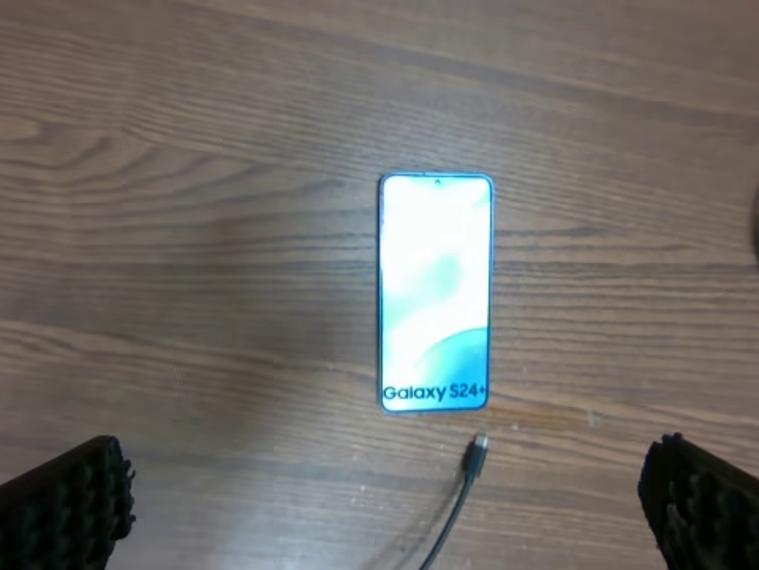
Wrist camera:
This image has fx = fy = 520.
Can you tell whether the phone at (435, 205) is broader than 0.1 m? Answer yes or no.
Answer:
No.
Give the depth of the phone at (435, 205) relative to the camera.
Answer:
The range from the camera to the phone at (435, 205) is 13.2 in.
